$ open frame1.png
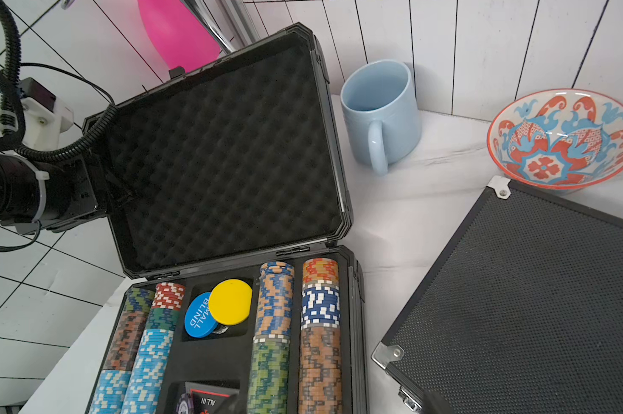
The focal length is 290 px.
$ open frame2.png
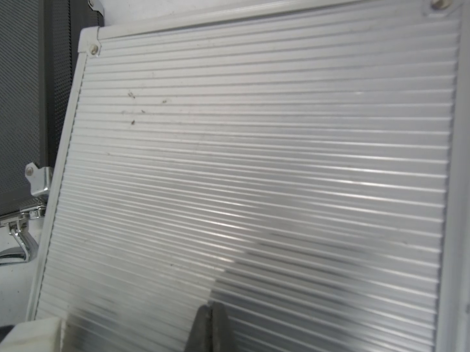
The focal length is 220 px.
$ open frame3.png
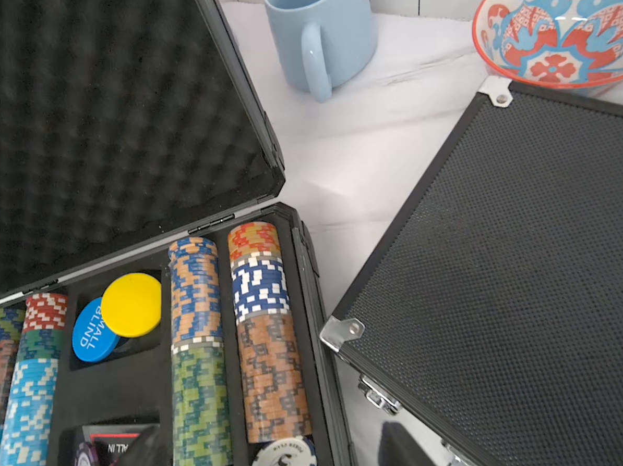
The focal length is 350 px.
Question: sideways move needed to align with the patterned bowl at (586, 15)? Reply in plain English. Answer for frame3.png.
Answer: I need to move sideways to line up with the patterned bowl at (586, 15), and the move is 236 mm right.

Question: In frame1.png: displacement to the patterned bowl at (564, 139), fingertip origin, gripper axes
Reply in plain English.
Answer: Using the gripper's own axes, the move from the fingertips to the patterned bowl at (564, 139) is 253 mm right, 46 mm up and 272 mm forward.

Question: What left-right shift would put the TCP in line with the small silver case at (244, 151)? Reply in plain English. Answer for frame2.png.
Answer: Lining my fingers up with the small silver case at (244, 151) takes a sideways move of 14 mm right.

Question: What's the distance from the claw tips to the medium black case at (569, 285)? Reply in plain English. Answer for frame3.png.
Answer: The gap between the jaw tips and the medium black case at (569, 285) is about 181 mm.

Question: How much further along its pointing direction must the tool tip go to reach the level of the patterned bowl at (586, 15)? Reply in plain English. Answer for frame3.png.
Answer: The forward distance from the fingertips along the gripper's axis to the patterned bowl at (586, 15) is 252 mm.

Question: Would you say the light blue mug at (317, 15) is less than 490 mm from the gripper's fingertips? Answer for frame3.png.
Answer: Yes

